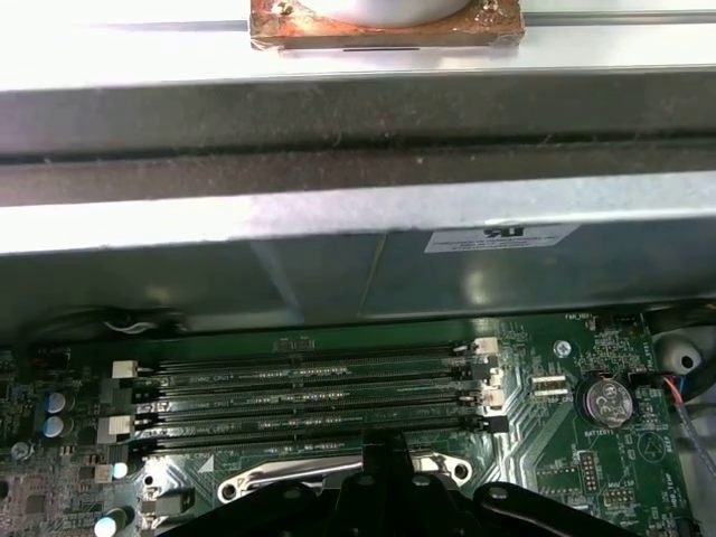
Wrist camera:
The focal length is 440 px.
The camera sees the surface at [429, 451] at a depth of 7.1in.
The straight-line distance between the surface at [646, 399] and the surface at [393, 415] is 4.5in.
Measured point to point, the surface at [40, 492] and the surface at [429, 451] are 6.1in apart.
